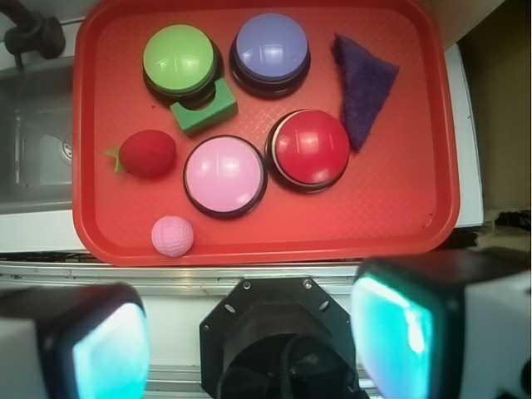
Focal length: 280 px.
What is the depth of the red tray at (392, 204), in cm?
31.5
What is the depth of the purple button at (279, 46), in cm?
29.2
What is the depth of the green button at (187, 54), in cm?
29.2
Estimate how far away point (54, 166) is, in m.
0.31
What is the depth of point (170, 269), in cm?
30.2
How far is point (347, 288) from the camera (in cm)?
29.5
